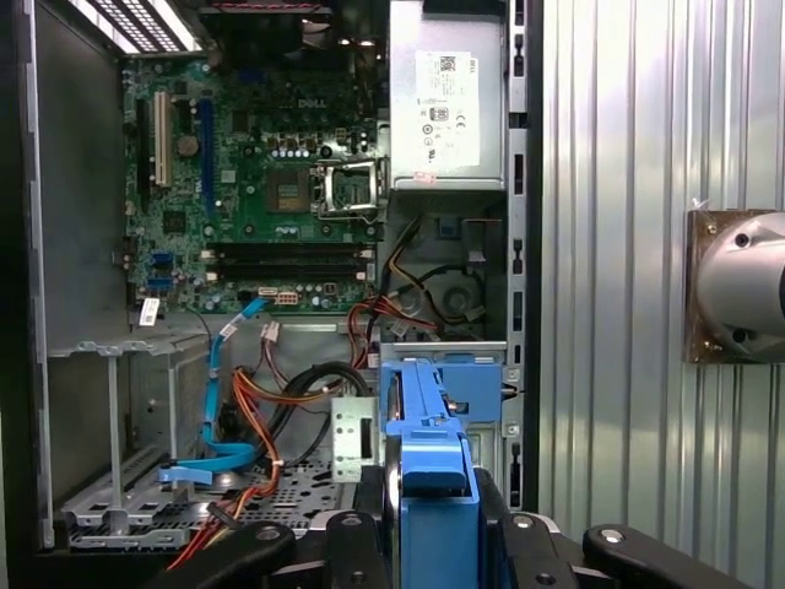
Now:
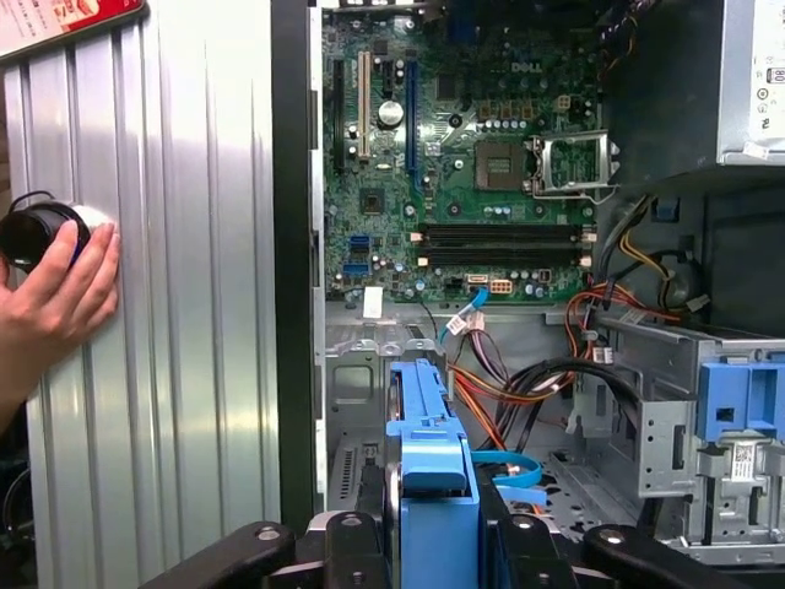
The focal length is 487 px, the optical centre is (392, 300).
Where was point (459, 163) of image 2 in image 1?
[250, 189]
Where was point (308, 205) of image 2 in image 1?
[24, 228]
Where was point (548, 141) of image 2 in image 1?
[330, 168]
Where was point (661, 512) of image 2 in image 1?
hidden
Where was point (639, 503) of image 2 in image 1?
hidden
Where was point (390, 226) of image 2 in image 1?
[191, 245]
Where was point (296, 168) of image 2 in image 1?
[12, 197]
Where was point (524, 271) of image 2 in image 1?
[309, 285]
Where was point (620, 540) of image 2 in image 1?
on the gripper
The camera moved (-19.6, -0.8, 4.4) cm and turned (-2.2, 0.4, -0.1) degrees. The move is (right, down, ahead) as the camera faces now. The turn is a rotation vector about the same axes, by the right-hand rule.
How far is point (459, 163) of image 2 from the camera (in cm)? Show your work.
Match in image 1: (250, 189)
Lens distortion: small
With the camera's turn undone = (250, 189) rotated by (2.2, -0.4, 0.1) degrees = (245, 169)
Disparity in x = 245 − 459 = -214 px
Pixels from centre = 245 − 392 = -147 px
Depth = (focal length × move right − pixels from centre × move ahead) ÷ disparity = (487 × (-19.6) − (-147) × 4.4) ÷ (-214) = (-9545.2 − (-646.8)) ÷ (-214) = -8898.4 ÷ (-214) = 41.6 cm
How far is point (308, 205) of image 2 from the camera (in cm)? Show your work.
Match in image 1: (24, 228)
Lens distortion: small
With the camera's turn undone = (24, 228) rotated by (2.2, -0.4, 0.1) degrees = (16, 208)
Disparity in x = 16 − 308 = -292 px
Pixels from centre = 16 − 392 = -376 px
Depth = (focal length × move right − pixels from centre × move ahead) ÷ disparity = (487 × (-19.6) − (-376) × 4.4) ÷ (-292) = (-9545.2 − (-1654.4)) ÷ (-292) = -7890.8 ÷ (-292) = 27.0 cm
